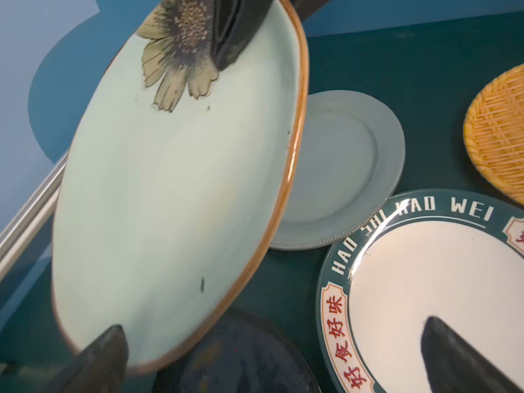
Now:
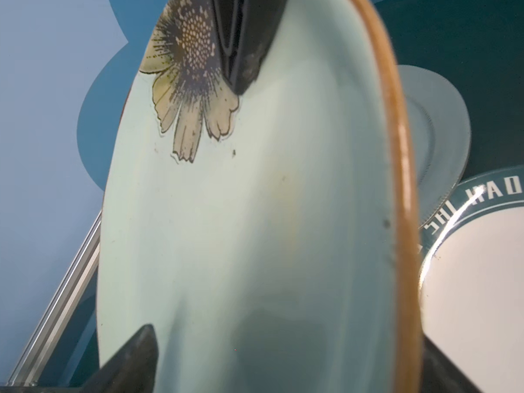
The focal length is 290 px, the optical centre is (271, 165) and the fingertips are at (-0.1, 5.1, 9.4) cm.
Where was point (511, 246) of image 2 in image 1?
[422, 249]
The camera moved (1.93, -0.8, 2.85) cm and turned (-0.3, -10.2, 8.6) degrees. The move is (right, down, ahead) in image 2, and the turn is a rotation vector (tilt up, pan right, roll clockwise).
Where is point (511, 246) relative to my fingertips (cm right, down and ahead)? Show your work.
In image 1: (422, 249)
Lens distortion: small
Without the rotation = (422, 249) rotated by (0.3, 10.2, -8.6) degrees = (508, 227)
Disparity in y = 227 − 246 = -19 px
Pixels from centre = 227 − 165 = 62 px
Depth = (focal length × move down − pixels from centre × move ahead) ÷ disparity = (290 × (-0.8) − 62 × 2.85) ÷ (-19) = (-232 − 176.7) ÷ (-19) = -408.7 ÷ (-19) = 21.5 cm
Right of the camera ≈ 17.8 cm
Down from the camera ≈ 5.5 cm
From the fingertips = (right, down, depth) − fingertips = (17.8, 5.5, 21.5) − (-0.1, 5.1, 9.4) = (17.9, 0.4, 12.1) cm
If I closed now, would that point be between the fingertips? no
